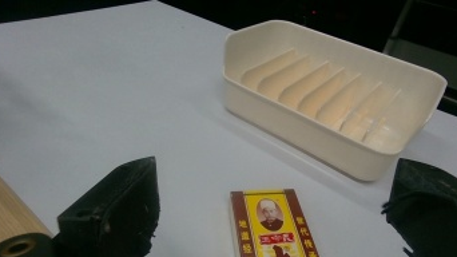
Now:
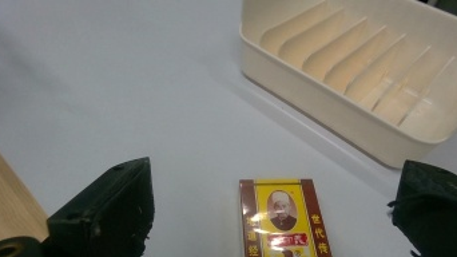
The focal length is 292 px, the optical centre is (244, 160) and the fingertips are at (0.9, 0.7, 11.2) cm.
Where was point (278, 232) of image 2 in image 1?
[268, 232]
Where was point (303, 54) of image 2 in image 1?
[279, 88]
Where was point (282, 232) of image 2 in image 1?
[271, 232]
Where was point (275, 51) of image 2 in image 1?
[255, 87]
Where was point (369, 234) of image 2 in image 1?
[348, 236]
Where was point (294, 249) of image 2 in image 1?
[283, 245]
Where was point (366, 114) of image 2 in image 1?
[335, 133]
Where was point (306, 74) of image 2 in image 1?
[282, 104]
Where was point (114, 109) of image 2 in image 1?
[111, 138]
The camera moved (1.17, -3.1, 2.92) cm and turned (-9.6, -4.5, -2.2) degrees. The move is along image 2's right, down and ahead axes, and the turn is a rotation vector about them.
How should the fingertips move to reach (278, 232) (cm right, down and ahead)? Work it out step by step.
Match in image 1: (268, 232)
Lens distortion: small
Corrected for the turn = (268, 232) rotated by (9.6, 4.5, 2.2) degrees = (289, 183)
Disparity in y = 183 - 232 = -49 px
Pixels from centre = 183 - 160 = 23 px
Depth = (focal length * move down - pixels from centre * move ahead) / disparity = (292 * (-3.1) - 23 * 2.92) / (-49) = (-905.2 - 67.16) / (-49) = -972.36 / (-49) = 19.8 cm
Right of the camera = (x - centre x) * depth / focal length = (278 - 244) * 19.8 / 292 = 2.3 cm
Down from the camera = (y - centre y) * depth / focal length = (232 - 160) * 19.8 / 292 = 4.9 cm
Offset = (right, down, depth) - fingertips = (2.3, 4.9, 19.8) - (0.9, 0.7, 11.2) = (1.4, 4.2, 8.6) cm
Between the fingers? no
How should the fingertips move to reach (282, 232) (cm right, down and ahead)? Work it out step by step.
Match in image 1: (271, 232)
Lens distortion: small
Corrected for the turn = (271, 232) rotated by (9.6, 4.5, 2.2) degrees = (292, 184)
Disparity in y = 184 - 232 = -48 px
Pixels from centre = 184 - 160 = 24 px
Depth = (focal length * move down - pixels from centre * move ahead) / disparity = (292 * (-3.1) - 24 * 2.92) / (-48) = (-905.2 - 70.08) / (-48) = -975.28 / (-48) = 20.3 cm
Right of the camera = (x - centre x) * depth / focal length = (282 - 244) * 20.3 / 292 = 2.6 cm
Down from the camera = (y - centre y) * depth / focal length = (232 - 160) * 20.3 / 292 = 5.0 cm
Offset = (right, down, depth) - fingertips = (2.6, 5.0, 20.3) - (0.9, 0.7, 11.2) = (1.7, 4.3, 9.1) cm
Between the fingers? no
